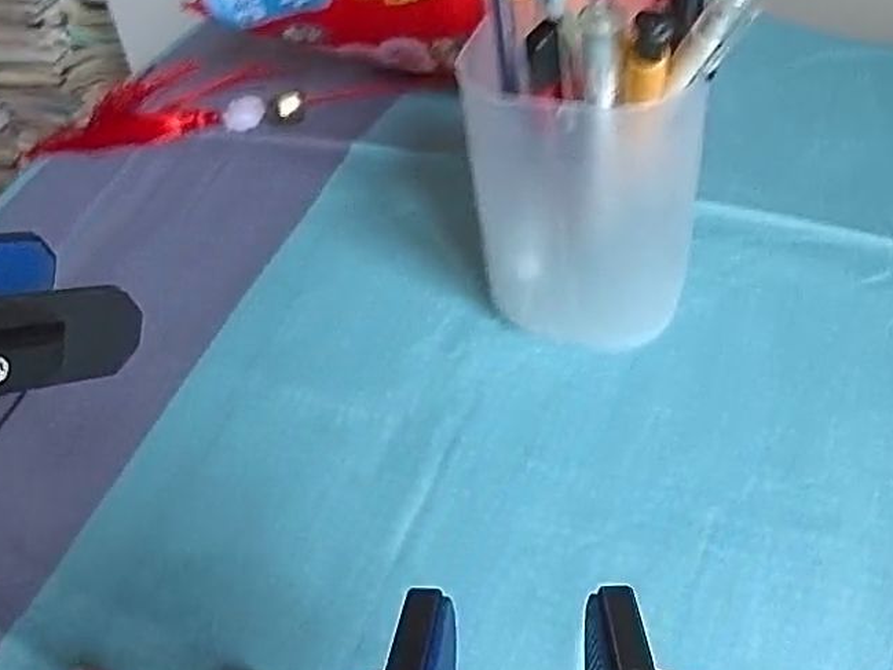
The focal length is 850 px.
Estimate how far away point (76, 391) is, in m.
0.278
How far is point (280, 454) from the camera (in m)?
0.257
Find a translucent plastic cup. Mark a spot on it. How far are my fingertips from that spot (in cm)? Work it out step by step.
Where the fingertips would meet: pixel (530, 625), depth ≈ 12.9 cm
Translucent plastic cup: pixel (588, 194), depth ≈ 22.6 cm
Forward = object depth − fingertip depth = 22.6 − 12.9 = 9.7 cm
Right of the fingertips ≈ 1.6 cm
Down from the fingertips ≈ -9.0 cm
Distance = √(forward² + right² + down²) = √(9.7² + 1.6² + (-9.0)²) = 13.3 cm
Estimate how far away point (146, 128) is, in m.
0.369
